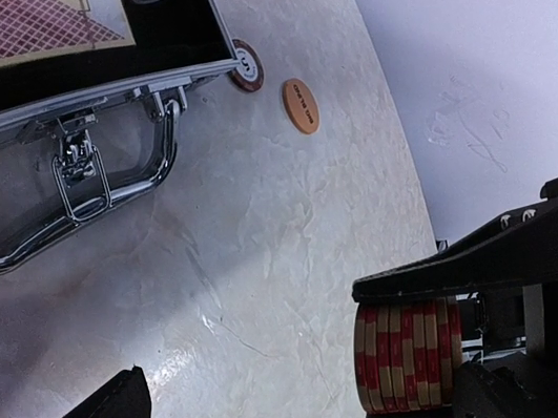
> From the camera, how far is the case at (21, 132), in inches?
3.9 inches from the camera.
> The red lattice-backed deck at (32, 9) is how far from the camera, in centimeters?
That's 9.9 centimeters.
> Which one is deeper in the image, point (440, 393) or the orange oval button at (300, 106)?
The orange oval button at (300, 106) is more distant.
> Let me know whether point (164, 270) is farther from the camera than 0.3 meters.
no
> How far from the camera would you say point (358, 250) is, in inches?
That's 13.1 inches.
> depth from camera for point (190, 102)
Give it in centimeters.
Close to 19.5 centimeters.
